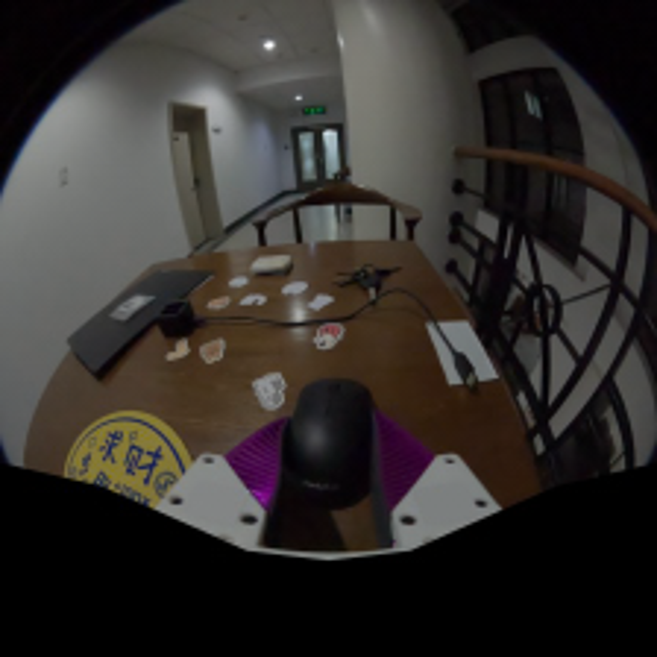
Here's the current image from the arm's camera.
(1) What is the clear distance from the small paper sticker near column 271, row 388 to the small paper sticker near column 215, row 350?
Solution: Approximately 6.2 centimetres
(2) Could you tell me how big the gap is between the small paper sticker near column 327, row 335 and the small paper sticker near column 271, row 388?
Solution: Approximately 5.0 centimetres
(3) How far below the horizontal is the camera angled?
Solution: Approximately 37 deg
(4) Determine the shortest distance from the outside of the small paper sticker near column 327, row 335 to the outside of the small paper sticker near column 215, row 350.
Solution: Approximately 10.7 centimetres
